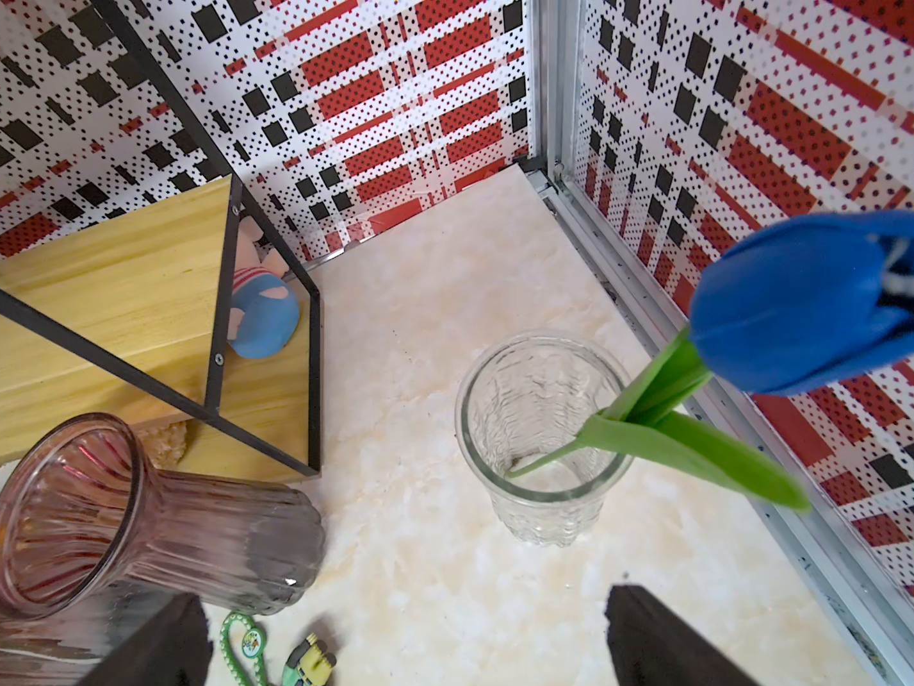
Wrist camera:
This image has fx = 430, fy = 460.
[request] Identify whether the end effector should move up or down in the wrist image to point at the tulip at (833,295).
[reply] Up.
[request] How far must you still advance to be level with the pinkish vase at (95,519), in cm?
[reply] Around 13.5 cm.
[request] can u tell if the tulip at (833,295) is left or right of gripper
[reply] Right.
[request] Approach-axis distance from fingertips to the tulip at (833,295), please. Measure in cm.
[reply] Around 1.0 cm.
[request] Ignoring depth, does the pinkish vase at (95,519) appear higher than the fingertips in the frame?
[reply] Yes.
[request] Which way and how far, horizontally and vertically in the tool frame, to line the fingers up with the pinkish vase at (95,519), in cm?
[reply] Left 19.1 cm and down 10.1 cm.
